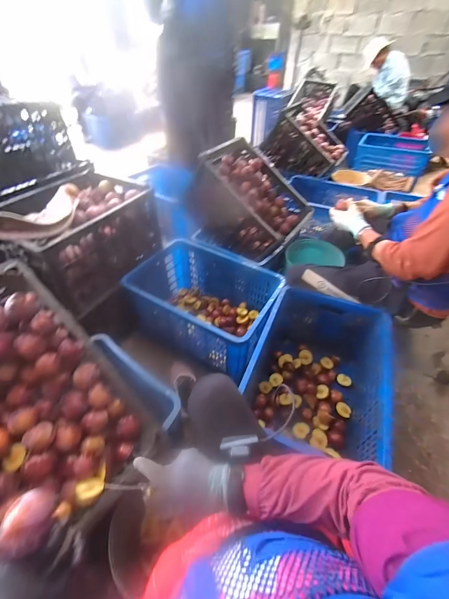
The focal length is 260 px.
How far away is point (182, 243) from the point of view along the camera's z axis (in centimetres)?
119.0

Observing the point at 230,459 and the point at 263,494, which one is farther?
the point at 230,459

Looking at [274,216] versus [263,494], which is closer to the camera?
[263,494]

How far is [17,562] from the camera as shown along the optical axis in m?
0.290

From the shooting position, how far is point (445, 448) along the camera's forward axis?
2.937ft

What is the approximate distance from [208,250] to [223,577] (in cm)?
105.8

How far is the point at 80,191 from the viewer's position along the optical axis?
99.0 cm

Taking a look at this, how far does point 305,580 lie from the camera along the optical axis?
24.5cm

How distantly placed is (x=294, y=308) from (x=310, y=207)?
0.528 metres

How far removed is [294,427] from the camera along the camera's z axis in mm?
889

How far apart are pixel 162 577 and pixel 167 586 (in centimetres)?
2.8

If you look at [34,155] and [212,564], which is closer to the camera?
[212,564]

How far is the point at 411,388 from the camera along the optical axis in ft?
3.357

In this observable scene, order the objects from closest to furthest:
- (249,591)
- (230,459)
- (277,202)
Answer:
(249,591) → (230,459) → (277,202)

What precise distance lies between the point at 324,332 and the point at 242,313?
1.189ft

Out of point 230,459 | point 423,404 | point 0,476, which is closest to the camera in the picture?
point 230,459

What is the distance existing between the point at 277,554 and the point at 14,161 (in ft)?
4.345

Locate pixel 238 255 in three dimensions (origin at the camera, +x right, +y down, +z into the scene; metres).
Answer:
(0.063, -0.203, 1.211)

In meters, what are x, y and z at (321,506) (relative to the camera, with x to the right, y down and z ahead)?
(0.127, 0.271, 0.345)

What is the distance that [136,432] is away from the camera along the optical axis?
61.0 cm

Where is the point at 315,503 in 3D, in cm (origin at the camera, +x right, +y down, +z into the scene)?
(12.0, 27.1, 34.9)

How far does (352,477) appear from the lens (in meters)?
0.336

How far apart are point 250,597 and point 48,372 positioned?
0.533m
